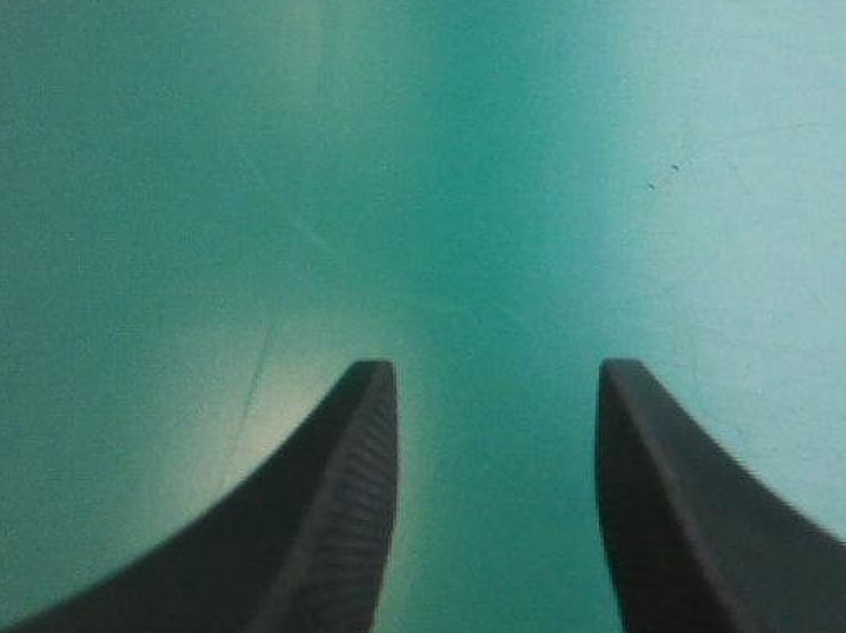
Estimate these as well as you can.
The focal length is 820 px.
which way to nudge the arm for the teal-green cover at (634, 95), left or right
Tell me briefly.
Going by the photo, right.
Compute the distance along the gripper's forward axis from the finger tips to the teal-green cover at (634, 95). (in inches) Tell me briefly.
Estimated 10.5 inches.
